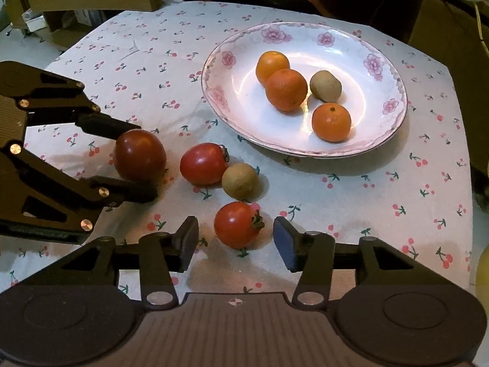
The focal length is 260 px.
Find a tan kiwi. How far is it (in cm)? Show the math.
Pixel: (239, 180)
Endpoints: (232, 196), (248, 164)
Span in the image = √((248 - 232)² + (196 - 164)²) = 36 px
True span ≈ 2.4 cm
Depth = focal length · true span / span in the image = 260 · 2.4 / 36 = 17.3 cm
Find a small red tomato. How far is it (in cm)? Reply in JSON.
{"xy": [238, 223], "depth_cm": 13.6}
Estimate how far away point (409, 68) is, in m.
0.251
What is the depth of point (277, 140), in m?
0.195
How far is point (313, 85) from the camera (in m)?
0.210
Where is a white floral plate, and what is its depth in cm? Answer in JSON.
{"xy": [374, 94], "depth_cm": 21.0}
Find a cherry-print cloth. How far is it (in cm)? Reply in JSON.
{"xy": [405, 192], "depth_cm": 16.8}
